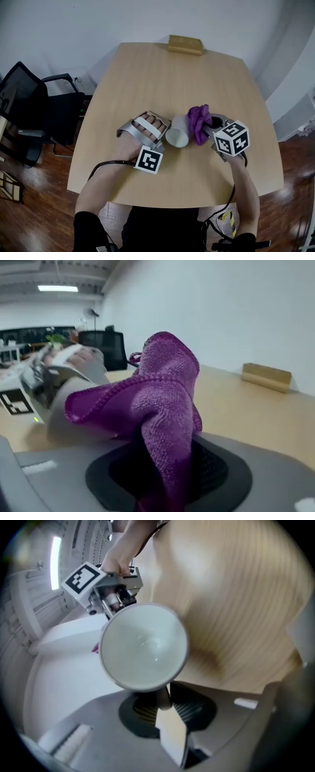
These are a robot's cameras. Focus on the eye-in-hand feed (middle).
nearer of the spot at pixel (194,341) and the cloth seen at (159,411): cloth seen at (159,411)
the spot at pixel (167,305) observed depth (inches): 39
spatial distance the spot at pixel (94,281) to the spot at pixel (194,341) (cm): 367
